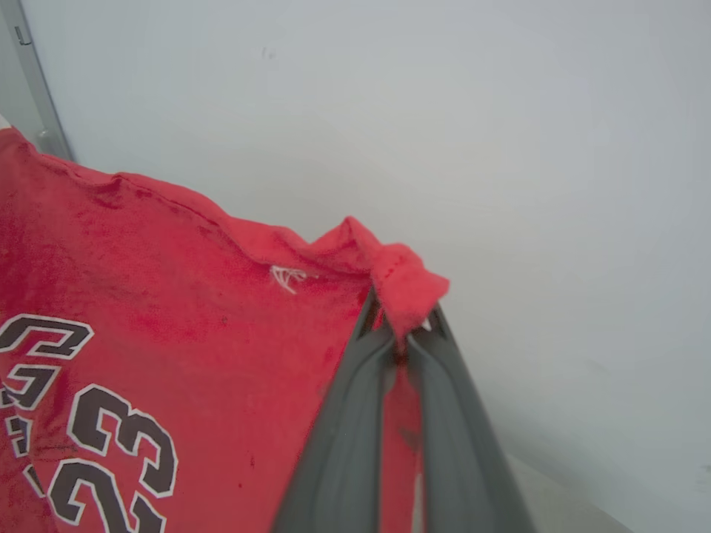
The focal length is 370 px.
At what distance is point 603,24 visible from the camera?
0.880ft

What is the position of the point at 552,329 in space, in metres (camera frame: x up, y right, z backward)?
(-0.079, 0.246, -0.432)

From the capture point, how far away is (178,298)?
21.8cm

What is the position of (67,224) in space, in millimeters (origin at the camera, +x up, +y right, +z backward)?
(25, -169, -228)

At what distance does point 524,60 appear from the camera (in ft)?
1.029

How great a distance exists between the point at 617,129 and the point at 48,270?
43.9cm

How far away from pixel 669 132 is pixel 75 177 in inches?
17.11

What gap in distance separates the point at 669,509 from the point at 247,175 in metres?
0.813

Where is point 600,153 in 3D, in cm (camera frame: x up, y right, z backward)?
(10.6, 22.7, -31.2)

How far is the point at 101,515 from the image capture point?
0.772 ft

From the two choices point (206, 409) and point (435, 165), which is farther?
point (435, 165)

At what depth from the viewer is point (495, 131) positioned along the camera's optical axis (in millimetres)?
357

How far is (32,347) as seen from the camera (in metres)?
0.227

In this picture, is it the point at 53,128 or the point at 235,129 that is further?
the point at 53,128

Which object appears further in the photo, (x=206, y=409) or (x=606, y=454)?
(x=606, y=454)

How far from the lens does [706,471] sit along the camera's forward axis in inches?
15.92

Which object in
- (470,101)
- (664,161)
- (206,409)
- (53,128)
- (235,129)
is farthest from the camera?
(53,128)

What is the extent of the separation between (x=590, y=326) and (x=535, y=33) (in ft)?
1.045

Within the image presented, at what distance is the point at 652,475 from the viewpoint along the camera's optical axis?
45.4 centimetres

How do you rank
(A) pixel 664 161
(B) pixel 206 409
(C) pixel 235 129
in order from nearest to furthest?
1. (B) pixel 206 409
2. (A) pixel 664 161
3. (C) pixel 235 129

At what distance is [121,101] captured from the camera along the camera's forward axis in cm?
69.5

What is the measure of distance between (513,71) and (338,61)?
200 mm

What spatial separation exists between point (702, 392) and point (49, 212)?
0.611 metres
